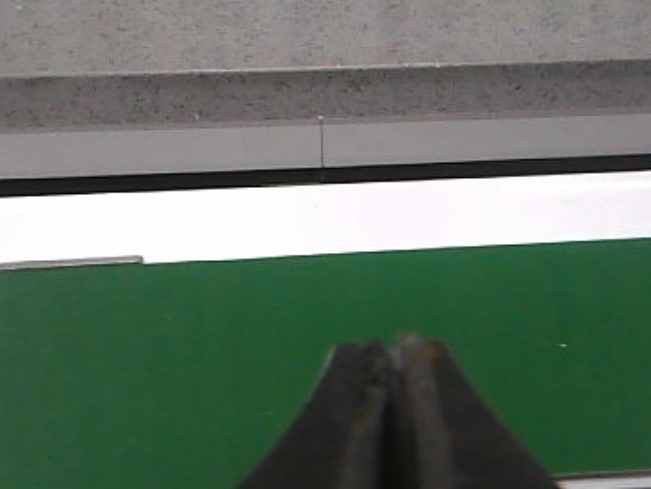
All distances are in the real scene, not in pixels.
Input: Say how far the point at [439, 393] is from the point at [544, 8].
Output: 0.598 metres
Input: Checking: how far is the point at [428, 229] from the point at [500, 404]?
Output: 0.225 metres
Input: As seen in the photo, which lies farther from the camera: the point at [428, 229] or the point at [439, 393]?
Output: the point at [428, 229]
Input: Along the viewing direction, how far away is the point at [75, 339]?
Output: 0.425 metres
Input: i need the depth for the point at [544, 8]
Output: 0.642 metres
Input: Is the point at [616, 22] or is the point at [36, 407] the farther one from the camera?
Output: the point at [616, 22]
Input: Estimate how far from the lens the point at [500, 404] is.
Output: 0.379 metres
